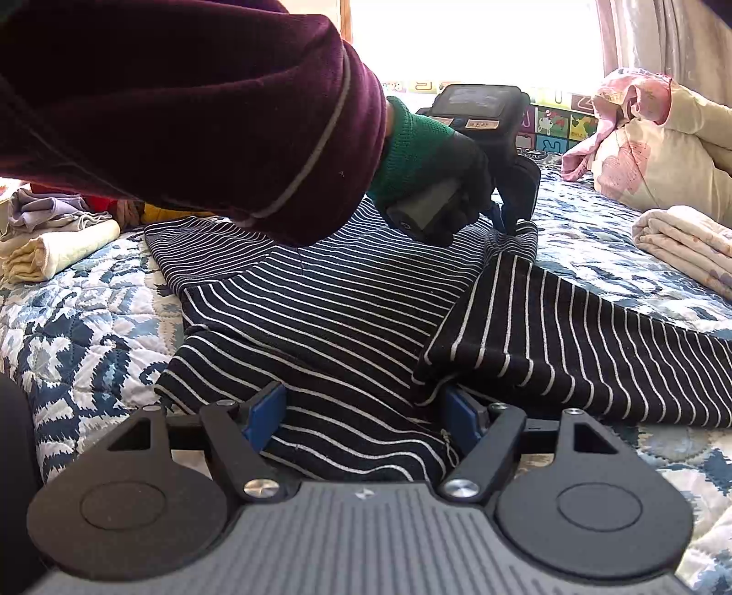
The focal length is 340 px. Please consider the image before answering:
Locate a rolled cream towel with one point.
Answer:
(59, 251)

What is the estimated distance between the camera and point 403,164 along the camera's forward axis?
220 mm

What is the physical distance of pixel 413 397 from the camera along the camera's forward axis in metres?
0.15

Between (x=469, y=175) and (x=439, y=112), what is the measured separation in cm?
9.9

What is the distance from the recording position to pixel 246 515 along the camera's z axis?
48 millimetres

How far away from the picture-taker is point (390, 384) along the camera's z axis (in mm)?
155

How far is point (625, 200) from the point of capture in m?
0.68

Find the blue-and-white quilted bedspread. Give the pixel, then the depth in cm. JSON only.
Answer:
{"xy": [91, 330], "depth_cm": 21.5}

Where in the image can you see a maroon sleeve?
(182, 105)

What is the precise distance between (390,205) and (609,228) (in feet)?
1.33

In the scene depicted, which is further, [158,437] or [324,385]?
[324,385]

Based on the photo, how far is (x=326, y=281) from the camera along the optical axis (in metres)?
0.25

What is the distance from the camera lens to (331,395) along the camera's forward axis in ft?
0.49

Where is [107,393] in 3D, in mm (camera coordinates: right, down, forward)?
(-154, 51, 160)

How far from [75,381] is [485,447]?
0.24 m

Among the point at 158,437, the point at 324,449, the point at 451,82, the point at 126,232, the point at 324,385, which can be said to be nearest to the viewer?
the point at 158,437

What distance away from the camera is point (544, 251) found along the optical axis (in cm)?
33.2

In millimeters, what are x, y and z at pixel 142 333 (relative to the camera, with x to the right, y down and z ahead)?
(-160, 18, 212)

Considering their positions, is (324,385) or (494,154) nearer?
(324,385)

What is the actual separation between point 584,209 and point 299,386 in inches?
26.39
